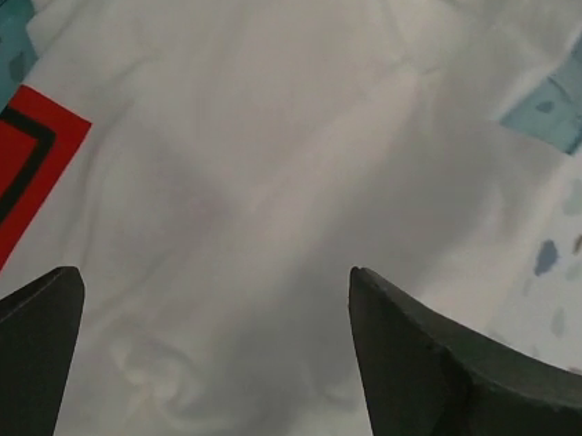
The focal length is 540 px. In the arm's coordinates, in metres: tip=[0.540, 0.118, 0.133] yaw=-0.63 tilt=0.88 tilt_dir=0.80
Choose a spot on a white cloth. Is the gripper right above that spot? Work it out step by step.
White cloth: pixel (284, 54)
Spot straight below the gripper: (187, 251)
Offset right in the image ≈ 0.043 m
Offset up in the image ≈ 0.090 m
Image right, in the arm's axes = (cos(yaw), sin(yaw)) = (cos(-0.63), sin(-0.63)) = (0.808, -0.589)
Image up, in the arm's axes = (-sin(yaw), cos(yaw)) = (0.589, 0.808)
Move = offset right * image right + offset up * image up = 0.043 * (0.808, -0.589) + 0.090 * (0.589, 0.808) = (0.088, 0.047) m
Target = tip + move = (0.540, 0.118) + (0.088, 0.047) = (0.628, 0.165) m
Length of the move = sqrt(0.088^2 + 0.047^2) = 0.100 m
Lined up (within 0.02 m)? 0.100 >= 0.02, so no
